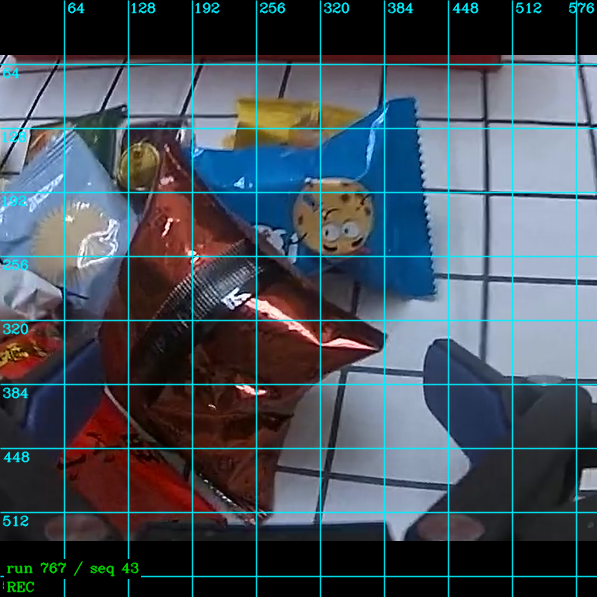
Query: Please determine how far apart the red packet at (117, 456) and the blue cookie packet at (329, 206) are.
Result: The vector from the red packet at (117, 456) to the blue cookie packet at (329, 206) has a length of 10.0 centimeters.
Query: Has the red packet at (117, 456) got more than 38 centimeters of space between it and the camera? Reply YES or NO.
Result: NO.
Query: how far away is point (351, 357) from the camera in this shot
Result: The camera is separated from point (351, 357) by 15.6 centimeters.
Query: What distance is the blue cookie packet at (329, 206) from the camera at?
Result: The depth of the blue cookie packet at (329, 206) is 20.1 centimeters.
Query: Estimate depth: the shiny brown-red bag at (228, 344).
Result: The distance from the camera to the shiny brown-red bag at (228, 344) is 16.1 centimeters.
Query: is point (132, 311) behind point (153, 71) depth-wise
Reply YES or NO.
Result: NO.
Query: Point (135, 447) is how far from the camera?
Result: The camera is separated from point (135, 447) by 17.9 centimeters.
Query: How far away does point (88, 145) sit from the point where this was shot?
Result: Point (88, 145) has a depth from the camera of 27.6 centimeters.
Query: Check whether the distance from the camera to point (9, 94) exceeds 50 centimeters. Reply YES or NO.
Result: NO.
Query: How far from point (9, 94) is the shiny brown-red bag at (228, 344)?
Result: In the real scene, the shiny brown-red bag at (228, 344) and point (9, 94) are separated by 25.5 centimeters, point to point.
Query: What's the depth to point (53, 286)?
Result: From where the picture was taken, point (53, 286) is about 21.0 centimeters away.
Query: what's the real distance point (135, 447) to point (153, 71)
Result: The Euclidean distance from point (135, 447) to point (153, 71) measures 21.0 centimeters.
